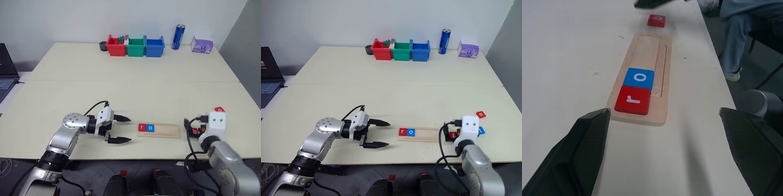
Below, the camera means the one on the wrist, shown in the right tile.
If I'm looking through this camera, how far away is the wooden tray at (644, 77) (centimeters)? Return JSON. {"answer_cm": 16.1}
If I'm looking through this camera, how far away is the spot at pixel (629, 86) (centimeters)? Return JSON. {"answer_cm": 15.0}
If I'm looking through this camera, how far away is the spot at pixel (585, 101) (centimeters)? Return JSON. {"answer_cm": 14.8}
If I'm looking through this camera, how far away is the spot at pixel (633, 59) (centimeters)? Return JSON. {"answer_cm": 19.3}
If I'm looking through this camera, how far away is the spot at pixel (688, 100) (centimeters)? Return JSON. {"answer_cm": 16.1}
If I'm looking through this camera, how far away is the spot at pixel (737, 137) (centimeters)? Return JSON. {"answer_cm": 8.3}
